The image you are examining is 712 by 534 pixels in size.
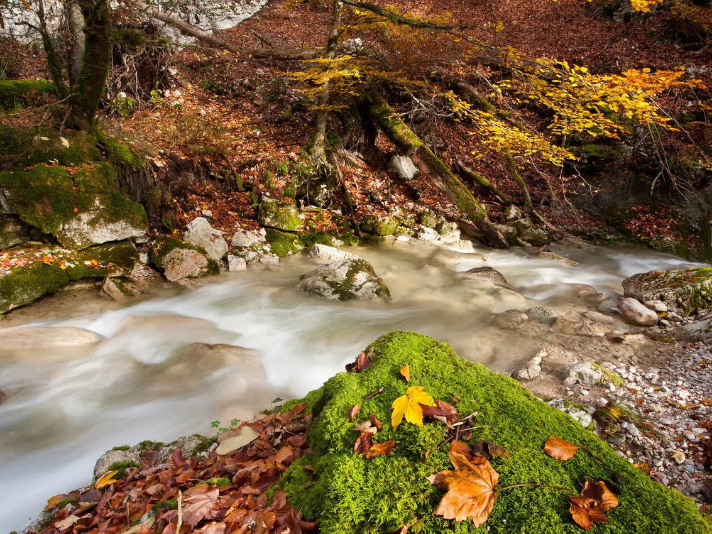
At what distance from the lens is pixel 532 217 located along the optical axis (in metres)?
11.2

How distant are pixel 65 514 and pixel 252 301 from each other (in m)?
4.59

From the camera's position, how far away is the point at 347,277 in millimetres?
6951

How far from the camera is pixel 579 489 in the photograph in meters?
1.48

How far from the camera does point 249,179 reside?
9609 millimetres

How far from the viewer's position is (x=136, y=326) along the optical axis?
5.88 meters

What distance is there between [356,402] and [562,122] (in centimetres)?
1031

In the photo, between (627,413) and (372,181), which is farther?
(372,181)

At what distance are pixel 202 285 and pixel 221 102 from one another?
7.31 meters

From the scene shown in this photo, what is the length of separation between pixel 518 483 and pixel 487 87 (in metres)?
13.4

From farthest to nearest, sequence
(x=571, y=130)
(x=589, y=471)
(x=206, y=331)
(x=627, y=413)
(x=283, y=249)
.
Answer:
(x=571, y=130)
(x=283, y=249)
(x=206, y=331)
(x=627, y=413)
(x=589, y=471)

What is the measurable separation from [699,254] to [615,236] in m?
1.96

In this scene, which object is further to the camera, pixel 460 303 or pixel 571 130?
pixel 571 130

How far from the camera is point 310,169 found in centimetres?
1012

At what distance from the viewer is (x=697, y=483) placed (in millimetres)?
2354

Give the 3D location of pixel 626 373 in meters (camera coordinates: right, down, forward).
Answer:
(2.85, 1.12, 3.89)

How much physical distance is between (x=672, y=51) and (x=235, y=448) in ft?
59.7

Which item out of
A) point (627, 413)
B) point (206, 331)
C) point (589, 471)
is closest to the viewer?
point (589, 471)

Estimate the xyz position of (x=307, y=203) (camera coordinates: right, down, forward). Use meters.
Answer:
(-1.25, -1.65, 10.11)

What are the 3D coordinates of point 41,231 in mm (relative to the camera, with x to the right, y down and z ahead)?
(-4994, -568, 6403)

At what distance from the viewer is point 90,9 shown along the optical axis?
6080 millimetres

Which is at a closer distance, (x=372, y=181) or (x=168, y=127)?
(x=168, y=127)

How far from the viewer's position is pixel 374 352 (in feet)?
8.06
